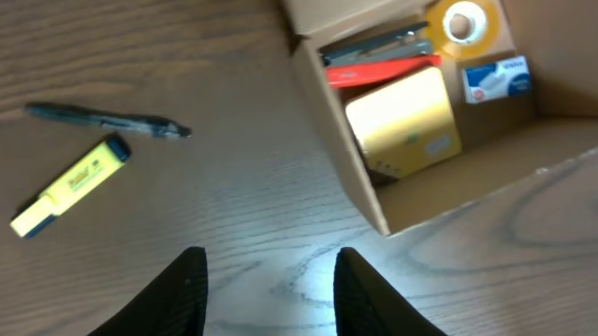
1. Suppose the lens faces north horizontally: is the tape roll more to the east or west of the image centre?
east
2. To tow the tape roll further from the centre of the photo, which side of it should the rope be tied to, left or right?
right
